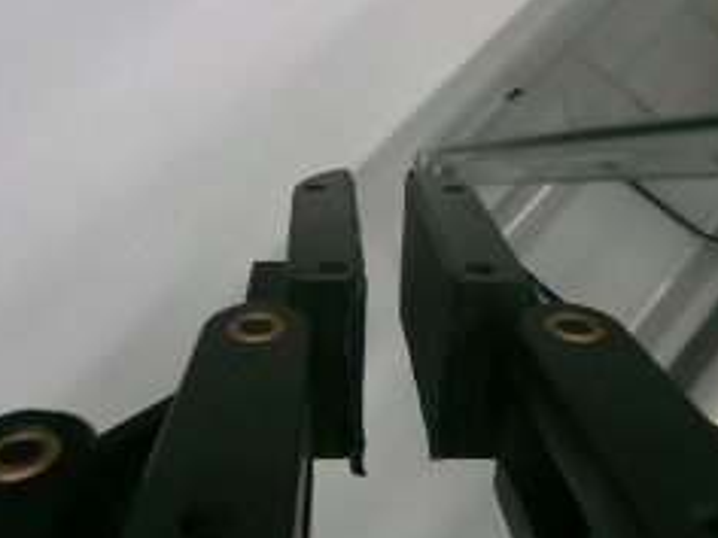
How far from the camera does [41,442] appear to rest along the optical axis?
0.063 m

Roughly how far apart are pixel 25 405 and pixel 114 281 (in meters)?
0.034

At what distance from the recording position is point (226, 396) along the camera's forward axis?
0.065 m

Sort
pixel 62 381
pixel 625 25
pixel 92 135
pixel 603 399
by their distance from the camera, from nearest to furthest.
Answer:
1. pixel 603 399
2. pixel 62 381
3. pixel 92 135
4. pixel 625 25

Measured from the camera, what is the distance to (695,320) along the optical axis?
16.2cm

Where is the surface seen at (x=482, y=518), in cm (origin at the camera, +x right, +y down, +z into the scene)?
(2.7, 5.4, 14.6)

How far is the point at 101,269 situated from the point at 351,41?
93 mm

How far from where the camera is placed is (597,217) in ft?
0.560

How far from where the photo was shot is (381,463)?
0.148m

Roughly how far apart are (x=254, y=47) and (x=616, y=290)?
0.117 m

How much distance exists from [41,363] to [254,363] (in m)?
0.102

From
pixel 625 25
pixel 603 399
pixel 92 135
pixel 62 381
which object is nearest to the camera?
pixel 603 399

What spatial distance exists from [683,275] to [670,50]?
0.070 metres

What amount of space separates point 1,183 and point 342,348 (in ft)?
0.411

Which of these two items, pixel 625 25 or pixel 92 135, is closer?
pixel 92 135

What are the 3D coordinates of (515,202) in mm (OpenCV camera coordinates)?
(40, -17, 171)

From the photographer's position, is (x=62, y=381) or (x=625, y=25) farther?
(x=625, y=25)

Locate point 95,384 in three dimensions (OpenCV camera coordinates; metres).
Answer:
(-0.061, 0.027, 0.150)

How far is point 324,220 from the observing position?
99mm

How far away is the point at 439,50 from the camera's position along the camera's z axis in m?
0.188

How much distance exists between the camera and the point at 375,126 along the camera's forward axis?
0.583ft

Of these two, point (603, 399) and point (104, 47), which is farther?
point (104, 47)

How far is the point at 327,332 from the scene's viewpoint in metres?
0.084
